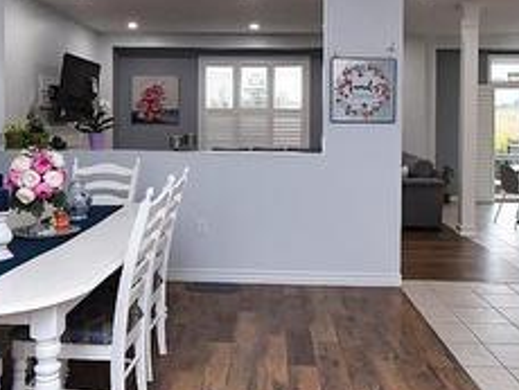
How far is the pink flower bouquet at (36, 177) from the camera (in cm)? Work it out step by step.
Edges: (39, 147), (39, 216)
Real span ≈ 28.6 cm
Span in pixels = 216 - 147 = 69 px
Focal length ≈ 640 px
Depth = focal length · real span / span in pixels = 640 · 28.6 / 69 = 265.3 cm
